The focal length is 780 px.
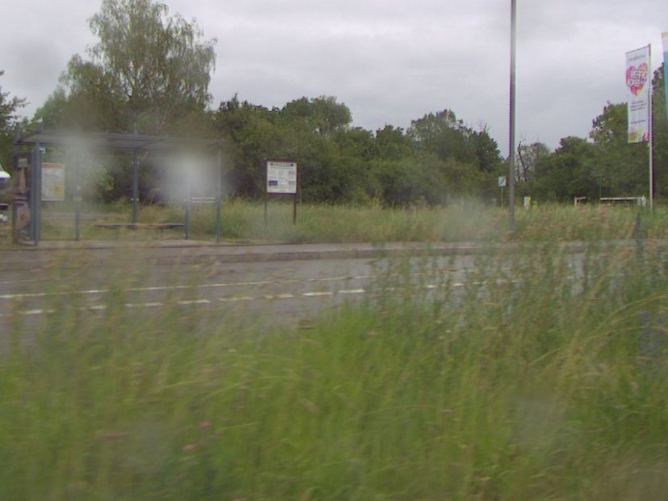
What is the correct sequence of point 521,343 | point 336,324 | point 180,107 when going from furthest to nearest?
point 180,107 > point 521,343 > point 336,324

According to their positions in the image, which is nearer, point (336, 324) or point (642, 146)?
point (336, 324)

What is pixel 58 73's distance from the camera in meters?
38.6

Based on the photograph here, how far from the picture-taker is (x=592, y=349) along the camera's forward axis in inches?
212

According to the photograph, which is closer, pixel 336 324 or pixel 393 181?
pixel 336 324

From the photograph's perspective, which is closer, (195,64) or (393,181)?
(195,64)

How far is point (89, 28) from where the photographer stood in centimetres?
4069

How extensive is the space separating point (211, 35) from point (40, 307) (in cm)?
3629

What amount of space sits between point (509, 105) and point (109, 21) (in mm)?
26726

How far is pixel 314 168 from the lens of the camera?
39.4 m

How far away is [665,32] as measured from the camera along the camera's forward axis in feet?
112

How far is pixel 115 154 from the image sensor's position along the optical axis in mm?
38704

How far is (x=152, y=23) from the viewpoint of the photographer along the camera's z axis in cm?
3796

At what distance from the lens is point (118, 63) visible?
40411 mm

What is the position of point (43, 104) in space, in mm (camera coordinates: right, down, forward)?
(-18102, -8752, 46116)

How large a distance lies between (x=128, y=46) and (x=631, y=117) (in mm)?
24179

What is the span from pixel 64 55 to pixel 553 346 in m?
38.9

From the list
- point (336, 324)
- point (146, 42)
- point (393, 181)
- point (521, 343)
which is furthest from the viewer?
point (393, 181)

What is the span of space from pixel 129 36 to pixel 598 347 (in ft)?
130

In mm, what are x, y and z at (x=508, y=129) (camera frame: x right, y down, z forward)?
(4892, -3386, 23574)

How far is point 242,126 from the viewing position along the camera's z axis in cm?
3815

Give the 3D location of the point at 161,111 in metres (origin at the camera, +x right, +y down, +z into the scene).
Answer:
(-9.31, -7.18, 40.79)

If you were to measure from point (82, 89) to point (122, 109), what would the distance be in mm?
4110
